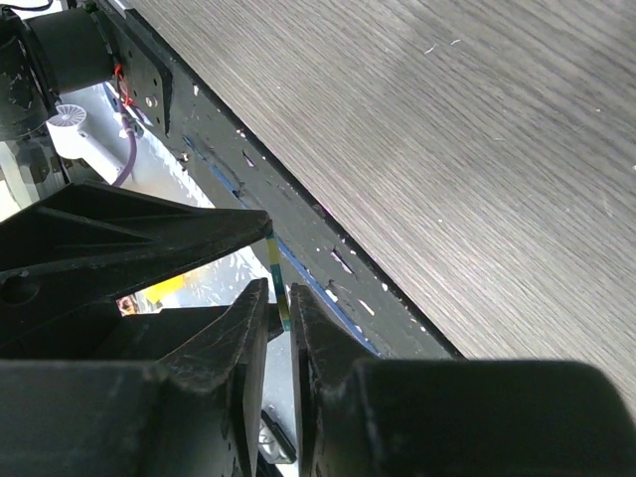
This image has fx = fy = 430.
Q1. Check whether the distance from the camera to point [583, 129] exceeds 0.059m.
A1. Yes

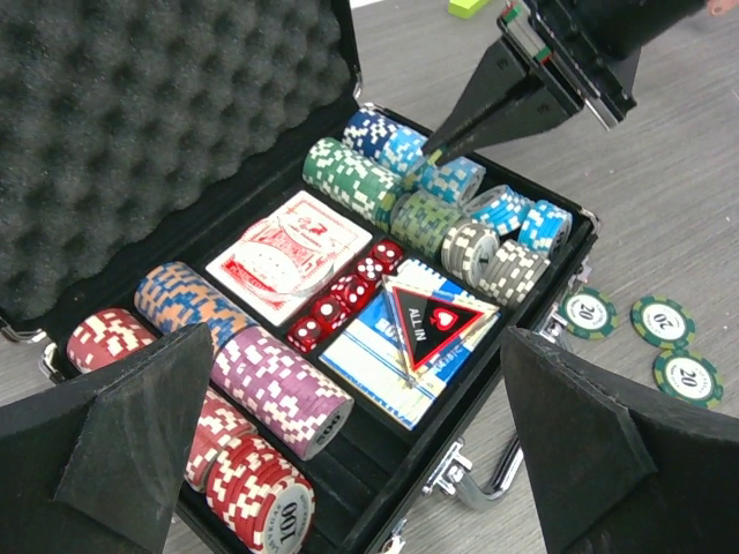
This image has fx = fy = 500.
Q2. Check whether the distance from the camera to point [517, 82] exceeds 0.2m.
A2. Yes

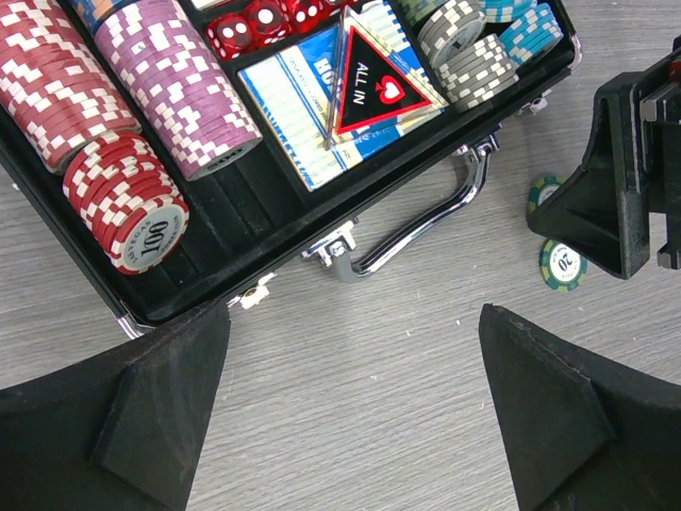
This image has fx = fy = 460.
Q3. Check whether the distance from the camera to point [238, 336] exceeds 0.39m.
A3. No

